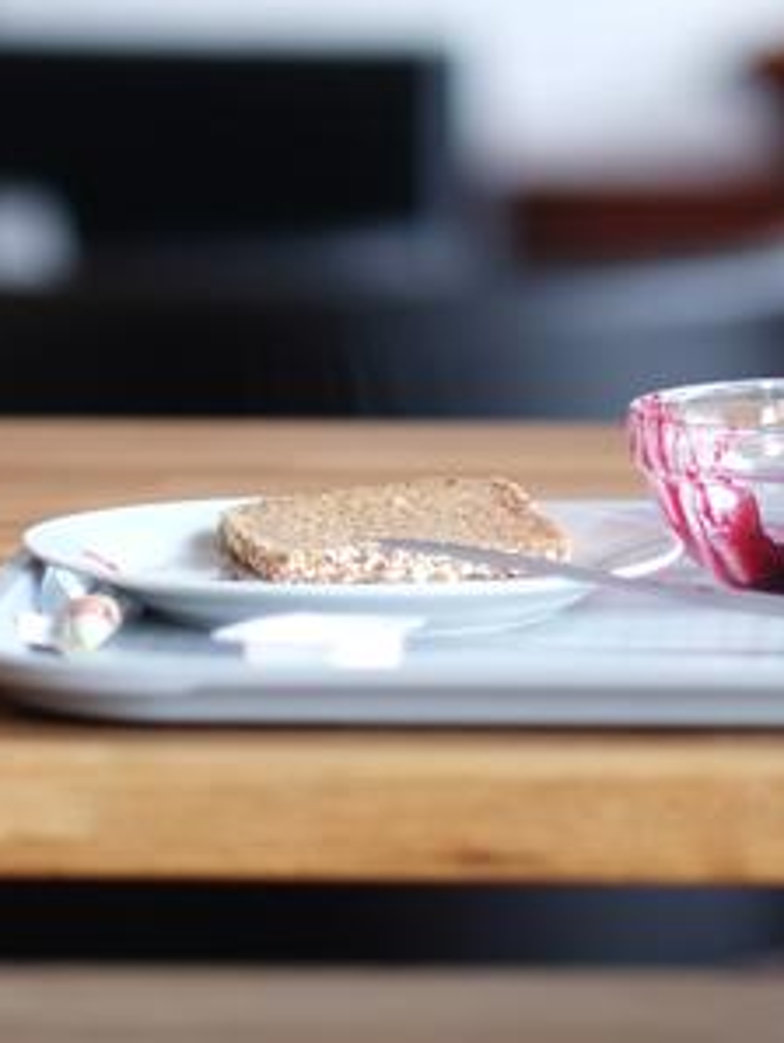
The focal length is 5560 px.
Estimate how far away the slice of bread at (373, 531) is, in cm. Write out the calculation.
Edge pixels: (220, 548), (557, 526)
Physical size ~ 6.5 cm
Size in pixels = sqrt((557 - 220)**2 + (548 - 526)**2) = 338 px
Distance from the camera = focal length * physical size / size in pixels = 5560 * 6.5 / 338 = 106.9 cm
